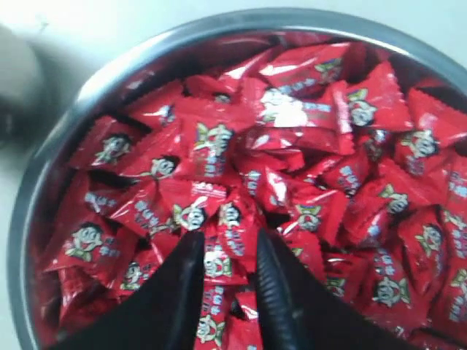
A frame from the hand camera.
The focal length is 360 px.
Prompt: Hey, can you tell me if the candy located at (111, 138) is narrower than 0.04 m?
Response: yes

Prompt: The steel bowl located at (209, 41) is fixed in place; which horizontal direction should the candy located at (111, 138) be shifted to reach it?
Response: right

Prompt: Measured from the steel bowl located at (209, 41), is the candy located at (111, 138) up or down in the camera frame?
Response: down

